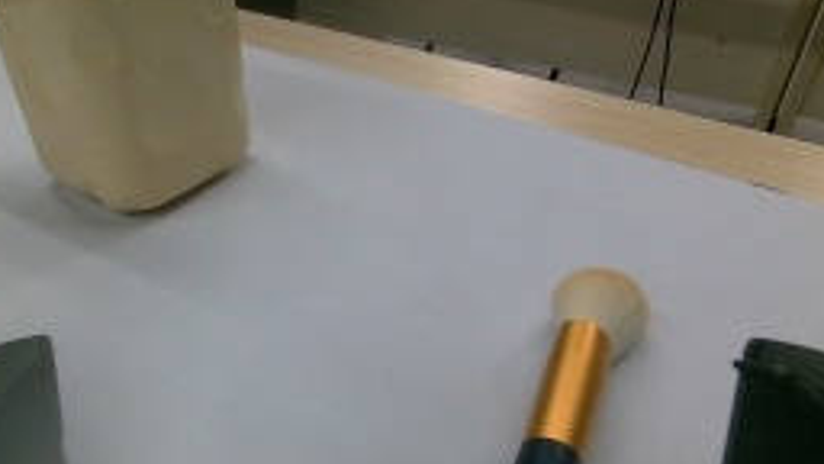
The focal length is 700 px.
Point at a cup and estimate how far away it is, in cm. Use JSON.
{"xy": [114, 17], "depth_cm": 25.0}
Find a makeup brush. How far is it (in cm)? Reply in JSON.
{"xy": [600, 301], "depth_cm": 21.8}
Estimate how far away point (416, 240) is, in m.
0.286
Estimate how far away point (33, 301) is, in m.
0.268
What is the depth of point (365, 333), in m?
0.246
